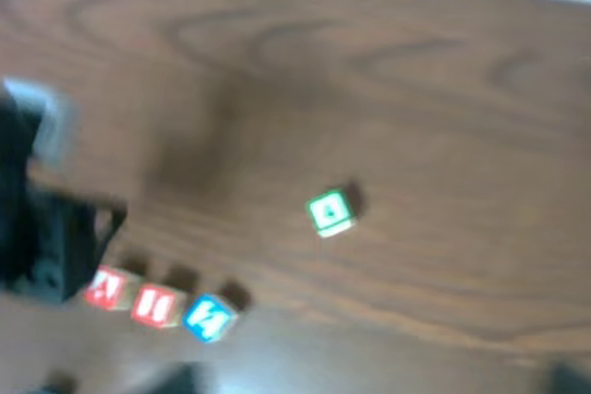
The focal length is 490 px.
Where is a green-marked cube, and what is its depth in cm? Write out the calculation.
Pixel: (332, 213)
Edge pixels: (314, 220), (350, 205)
Apparent size = sqrt((350 - 314)^2 + (220 - 205)^2) = 39 px
True size ≈ 3.3 cm
Distance from the camera = focal length * true size / apparent size = 490 * 3.3 / 39 = 41.5 cm
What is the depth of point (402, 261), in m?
0.43
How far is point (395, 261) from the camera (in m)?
0.43
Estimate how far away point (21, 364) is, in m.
0.44
